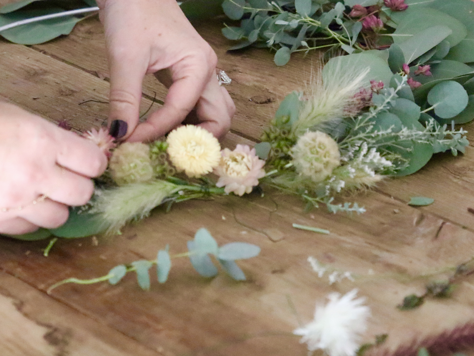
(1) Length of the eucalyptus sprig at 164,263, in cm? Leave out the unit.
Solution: 13.2
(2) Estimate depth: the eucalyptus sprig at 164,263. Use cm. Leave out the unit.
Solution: 66.7
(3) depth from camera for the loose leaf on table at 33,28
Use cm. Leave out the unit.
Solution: 96.0
